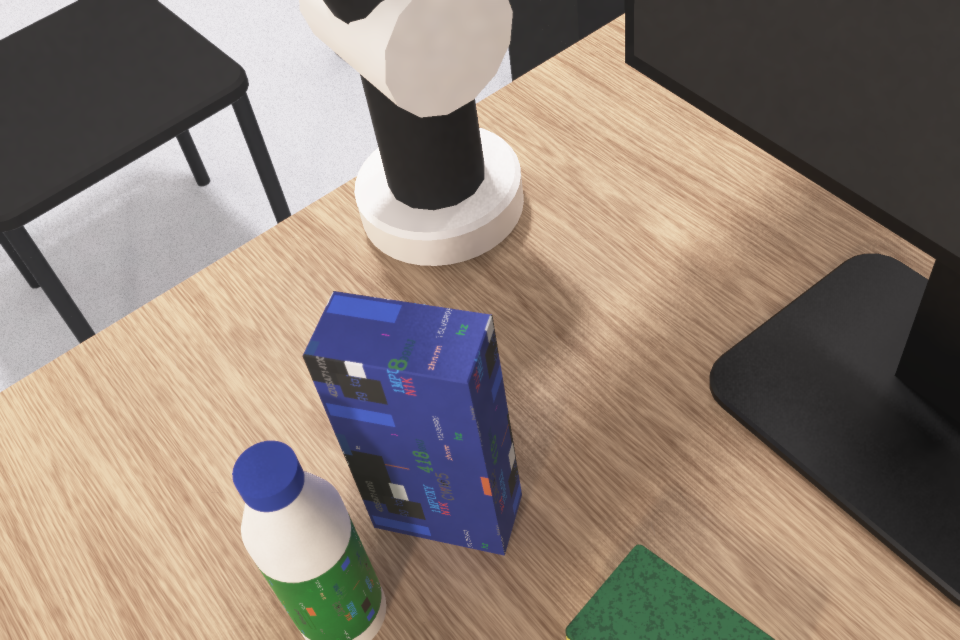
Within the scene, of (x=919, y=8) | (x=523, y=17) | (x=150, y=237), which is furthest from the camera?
(x=150, y=237)

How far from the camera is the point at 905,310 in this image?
0.65 metres

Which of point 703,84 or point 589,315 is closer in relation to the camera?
point 703,84

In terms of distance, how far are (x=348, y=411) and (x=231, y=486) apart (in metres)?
0.17

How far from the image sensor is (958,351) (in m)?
0.57

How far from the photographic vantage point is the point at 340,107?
2182 millimetres

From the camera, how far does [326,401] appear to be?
50.3cm

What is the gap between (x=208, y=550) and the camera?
0.61m

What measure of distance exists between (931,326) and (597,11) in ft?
4.23

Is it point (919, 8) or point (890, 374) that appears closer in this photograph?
point (919, 8)

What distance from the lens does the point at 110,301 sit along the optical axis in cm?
189.8

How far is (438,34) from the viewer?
0.60m

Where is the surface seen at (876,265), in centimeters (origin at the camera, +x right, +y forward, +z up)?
(26.7, 68.0, 3.7)

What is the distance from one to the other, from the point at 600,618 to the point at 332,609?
140mm

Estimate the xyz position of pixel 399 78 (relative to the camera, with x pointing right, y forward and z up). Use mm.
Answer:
(-48, 601, 144)

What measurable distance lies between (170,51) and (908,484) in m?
1.35

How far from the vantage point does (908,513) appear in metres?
0.57
